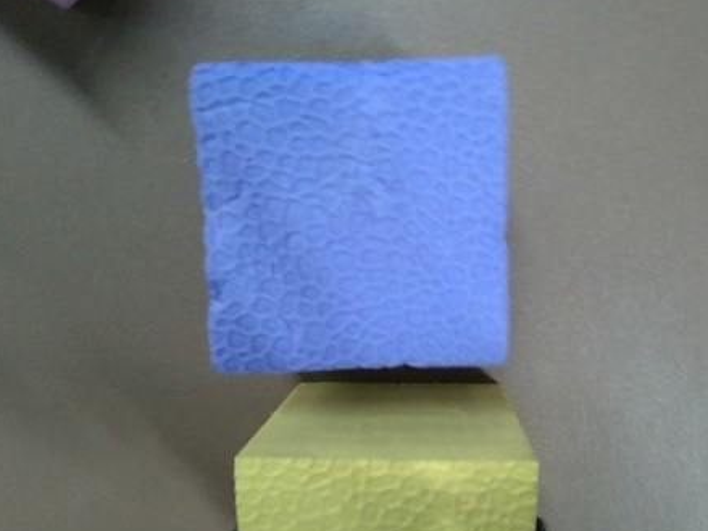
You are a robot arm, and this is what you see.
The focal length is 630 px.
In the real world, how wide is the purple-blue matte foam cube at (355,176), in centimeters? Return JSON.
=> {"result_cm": 5.6}
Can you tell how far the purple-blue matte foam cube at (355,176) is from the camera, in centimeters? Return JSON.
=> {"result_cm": 11.6}
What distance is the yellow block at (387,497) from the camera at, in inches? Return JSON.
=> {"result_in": 4.9}
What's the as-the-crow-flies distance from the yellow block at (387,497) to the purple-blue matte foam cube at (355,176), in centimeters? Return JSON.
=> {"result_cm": 6.3}
